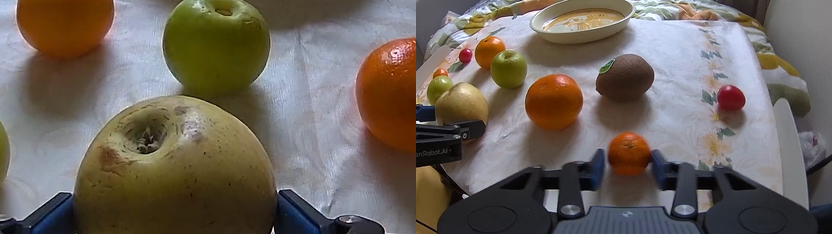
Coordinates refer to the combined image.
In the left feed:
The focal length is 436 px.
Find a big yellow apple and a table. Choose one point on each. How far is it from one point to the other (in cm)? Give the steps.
Big yellow apple: pixel (173, 199), depth ≈ 11.3 cm
Table: pixel (350, 21), depth ≈ 24.9 cm
Gap in the image plane ≈ 13.1 cm
Depth gap = 24.9 - 11.3 = 13.6 cm
Distance = √(gap in the image plane² + depth gap²) = √(13.1² + 13.6²) = 18.9 cm
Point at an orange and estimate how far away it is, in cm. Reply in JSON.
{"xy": [65, 12], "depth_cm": 21.7}
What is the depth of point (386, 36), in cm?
23.8
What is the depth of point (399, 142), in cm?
16.7
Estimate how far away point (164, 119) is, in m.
0.128
